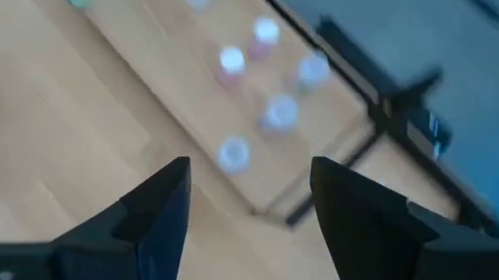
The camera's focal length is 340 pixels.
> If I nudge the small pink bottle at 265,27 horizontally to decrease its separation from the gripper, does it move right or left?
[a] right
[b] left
b
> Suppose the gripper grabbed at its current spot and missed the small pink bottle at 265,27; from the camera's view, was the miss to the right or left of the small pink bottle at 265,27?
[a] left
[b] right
a
